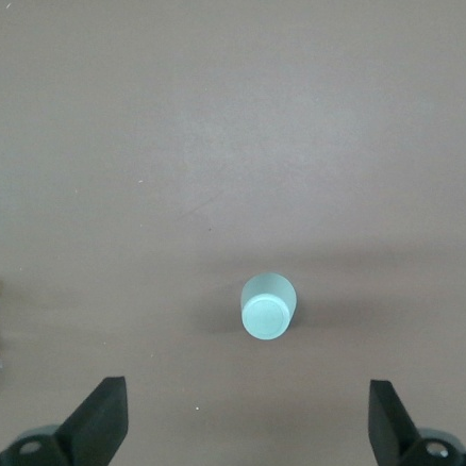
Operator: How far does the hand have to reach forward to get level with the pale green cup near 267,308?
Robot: 31.2 cm ahead.
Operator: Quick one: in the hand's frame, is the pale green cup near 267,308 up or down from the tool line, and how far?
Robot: Shift 5.6 cm down.
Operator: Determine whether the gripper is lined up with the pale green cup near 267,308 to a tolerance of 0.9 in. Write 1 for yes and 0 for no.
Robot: 0
